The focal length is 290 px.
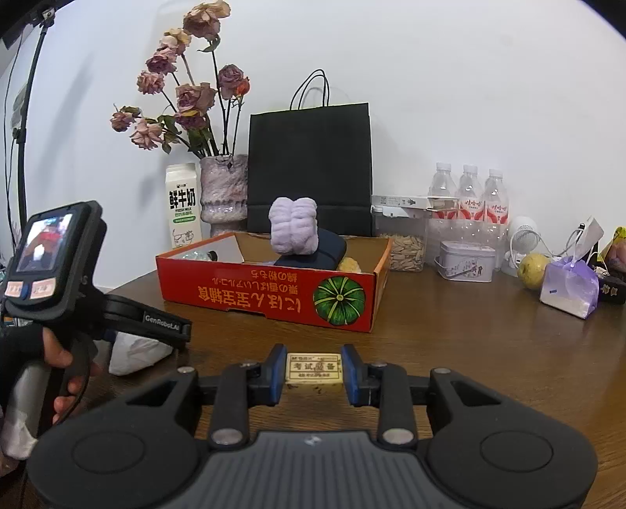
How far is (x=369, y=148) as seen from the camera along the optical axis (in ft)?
1.572

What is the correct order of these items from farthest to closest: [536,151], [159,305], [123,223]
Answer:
1. [123,223]
2. [536,151]
3. [159,305]

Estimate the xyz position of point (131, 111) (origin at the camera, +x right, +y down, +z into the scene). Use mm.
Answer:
(-445, -418, 512)

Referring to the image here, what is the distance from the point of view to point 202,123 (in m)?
0.491

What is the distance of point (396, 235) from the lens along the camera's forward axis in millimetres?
548

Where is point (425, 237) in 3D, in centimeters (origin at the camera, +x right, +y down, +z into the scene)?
(21.7, -8.8, 53.4)

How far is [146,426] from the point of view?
0.053 m

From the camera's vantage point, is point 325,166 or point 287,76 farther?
point 287,76

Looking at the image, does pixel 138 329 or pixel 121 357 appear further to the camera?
pixel 121 357

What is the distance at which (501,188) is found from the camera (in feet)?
1.675

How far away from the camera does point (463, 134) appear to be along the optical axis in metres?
0.526

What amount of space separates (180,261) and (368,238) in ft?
1.044

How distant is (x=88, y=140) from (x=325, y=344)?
117.0 centimetres

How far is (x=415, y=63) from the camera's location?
0.496 m

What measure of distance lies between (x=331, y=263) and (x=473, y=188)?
399 mm

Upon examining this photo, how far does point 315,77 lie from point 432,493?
0.738m

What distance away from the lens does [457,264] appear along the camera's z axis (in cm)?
49.1
